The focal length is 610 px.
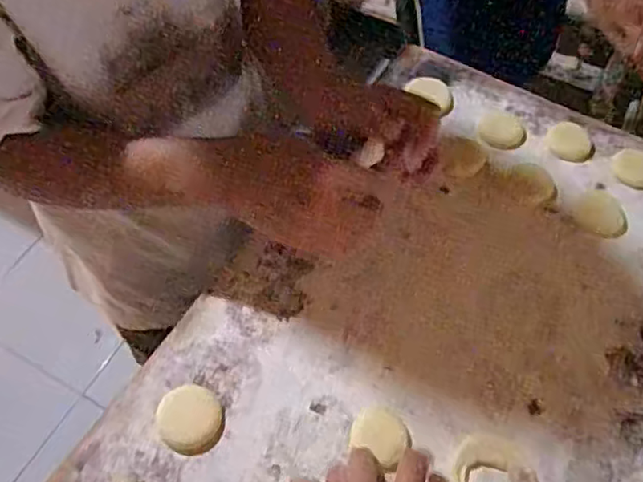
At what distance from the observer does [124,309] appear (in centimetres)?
83.2

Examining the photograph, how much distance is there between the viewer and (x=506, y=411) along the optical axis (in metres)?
0.502

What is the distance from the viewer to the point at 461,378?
51.7 cm

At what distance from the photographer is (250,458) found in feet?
1.583

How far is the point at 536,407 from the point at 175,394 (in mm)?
295

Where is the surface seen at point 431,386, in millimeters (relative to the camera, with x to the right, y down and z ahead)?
(92, 121, 514)

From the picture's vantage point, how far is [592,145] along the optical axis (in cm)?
63.8

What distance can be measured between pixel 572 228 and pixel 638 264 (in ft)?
0.218

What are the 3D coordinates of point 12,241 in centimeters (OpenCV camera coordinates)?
(-82.6, 0.2, 165.9)

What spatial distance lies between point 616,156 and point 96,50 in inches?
20.32

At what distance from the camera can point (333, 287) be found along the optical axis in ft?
1.819

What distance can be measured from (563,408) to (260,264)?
288 mm

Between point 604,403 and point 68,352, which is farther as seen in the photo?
point 68,352

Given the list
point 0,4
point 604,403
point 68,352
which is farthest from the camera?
point 68,352

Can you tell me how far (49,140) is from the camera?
549 mm

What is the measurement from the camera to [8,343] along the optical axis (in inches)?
64.05

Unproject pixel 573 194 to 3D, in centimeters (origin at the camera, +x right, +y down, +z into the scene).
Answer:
(25.1, -4.6, 60.5)

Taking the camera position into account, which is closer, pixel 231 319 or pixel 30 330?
pixel 231 319

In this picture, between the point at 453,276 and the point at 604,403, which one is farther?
the point at 453,276

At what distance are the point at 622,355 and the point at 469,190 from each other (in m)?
0.205

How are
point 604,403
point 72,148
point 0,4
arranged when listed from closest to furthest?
point 0,4 < point 604,403 < point 72,148

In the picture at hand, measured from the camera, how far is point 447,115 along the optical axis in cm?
66.4

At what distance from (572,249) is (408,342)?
7.41 inches
